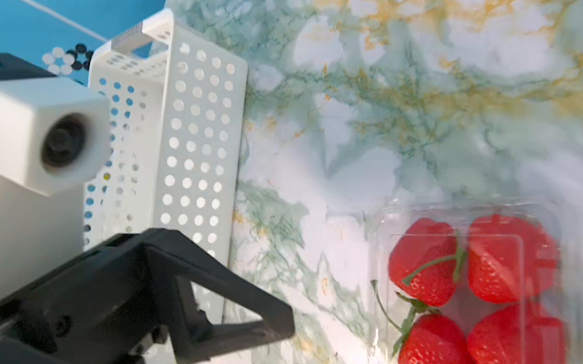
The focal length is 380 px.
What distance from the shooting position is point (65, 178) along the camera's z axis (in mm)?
140

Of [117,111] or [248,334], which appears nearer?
[248,334]

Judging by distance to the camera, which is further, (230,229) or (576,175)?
(230,229)

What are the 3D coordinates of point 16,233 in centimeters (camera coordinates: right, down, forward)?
(-10.0, 1.8, 14.4)

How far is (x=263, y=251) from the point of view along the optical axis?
33.1cm

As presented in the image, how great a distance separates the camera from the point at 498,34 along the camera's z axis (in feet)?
0.690

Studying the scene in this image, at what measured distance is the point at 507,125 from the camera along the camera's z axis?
0.201 m

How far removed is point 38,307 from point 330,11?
10.47 inches

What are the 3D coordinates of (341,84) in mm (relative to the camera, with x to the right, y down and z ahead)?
(39, -68, 289)

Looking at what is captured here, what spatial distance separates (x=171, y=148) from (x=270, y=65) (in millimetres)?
113

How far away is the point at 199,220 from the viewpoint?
0.344 meters

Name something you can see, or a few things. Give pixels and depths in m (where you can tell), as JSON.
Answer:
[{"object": "basket", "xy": [171, 151], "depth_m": 0.327}, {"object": "lidded container", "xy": [478, 310]}]

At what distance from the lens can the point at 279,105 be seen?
339 millimetres

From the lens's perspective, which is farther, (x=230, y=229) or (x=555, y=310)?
(x=230, y=229)

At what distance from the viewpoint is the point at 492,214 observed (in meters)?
0.201

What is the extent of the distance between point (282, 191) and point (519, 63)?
0.188m

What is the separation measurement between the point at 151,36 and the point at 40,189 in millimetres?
273

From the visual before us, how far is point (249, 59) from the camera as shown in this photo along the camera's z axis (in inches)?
14.96
